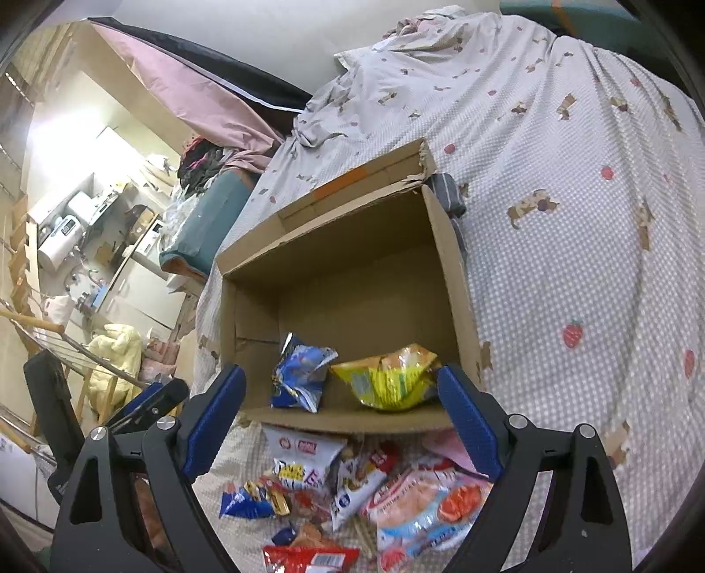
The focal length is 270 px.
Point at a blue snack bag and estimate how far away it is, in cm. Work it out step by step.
Location: (302, 373)
Edges: (275, 367), (322, 384)
Size in the image = √((322 - 275)² + (384 - 367)²) = 50 px
Real size ≈ 5.9 cm
Depth = focal length · real size / size in the image = 270 · 5.9 / 50 = 31.9 cm
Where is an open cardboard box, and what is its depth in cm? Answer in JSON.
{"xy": [344, 247], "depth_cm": 29.3}
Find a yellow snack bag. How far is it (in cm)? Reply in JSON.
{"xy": [390, 375], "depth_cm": 22.1}
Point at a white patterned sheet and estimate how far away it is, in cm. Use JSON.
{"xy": [573, 247], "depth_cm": 20.5}
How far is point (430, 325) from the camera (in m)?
0.270
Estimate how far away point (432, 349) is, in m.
0.262
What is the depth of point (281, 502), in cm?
24.2
